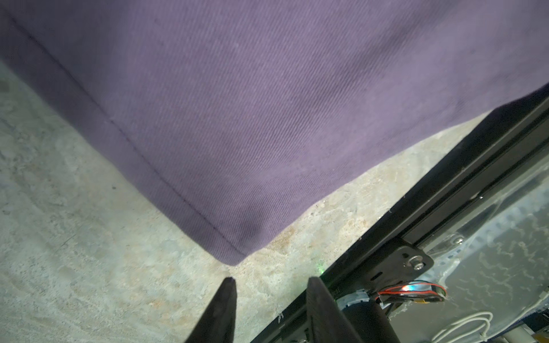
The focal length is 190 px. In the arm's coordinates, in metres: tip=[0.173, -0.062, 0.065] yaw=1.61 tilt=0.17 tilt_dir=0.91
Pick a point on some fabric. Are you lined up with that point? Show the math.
Fabric: pixel (243, 104)
Going straight down, the gripper lands at: (262, 204)
Offset right in the image ≈ -0.007 m
Offset up in the image ≈ 0.068 m
Image right, in the arm's axes = (cos(yaw), sin(yaw)) = (cos(1.61), sin(1.61)) = (-0.039, 0.999)
Image up, in the arm's axes = (-sin(yaw), cos(yaw)) = (-0.999, -0.039)
Move = offset right × image right + offset up × image up = -0.007 × (-0.039, 0.999) + 0.068 × (-0.999, -0.039) = (-0.068, -0.010) m
Goal = tip + move = (0.173, -0.062) + (-0.068, -0.010) = (0.105, -0.072) m
Distance to move = √((-0.068)² + (-0.010)²) = 0.069 m
Lined up (within 0.02 m)? 0.069 ≥ 0.02, so no
